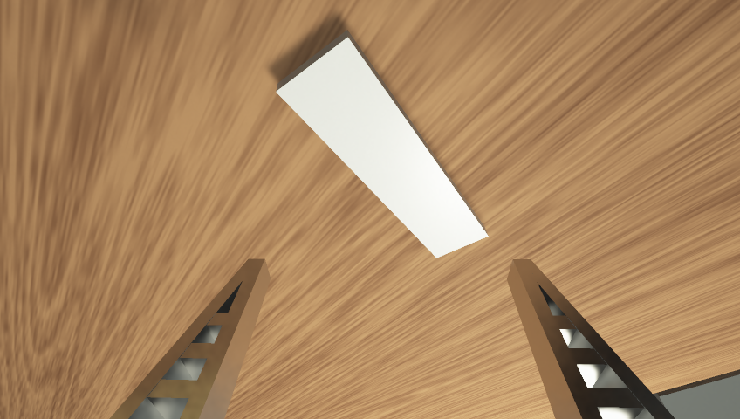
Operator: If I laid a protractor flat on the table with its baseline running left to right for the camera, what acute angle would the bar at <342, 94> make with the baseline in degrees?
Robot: 56 degrees
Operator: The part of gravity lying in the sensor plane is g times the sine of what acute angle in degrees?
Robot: 47 degrees
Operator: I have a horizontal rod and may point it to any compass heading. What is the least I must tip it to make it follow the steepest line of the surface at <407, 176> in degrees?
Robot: 0 degrees
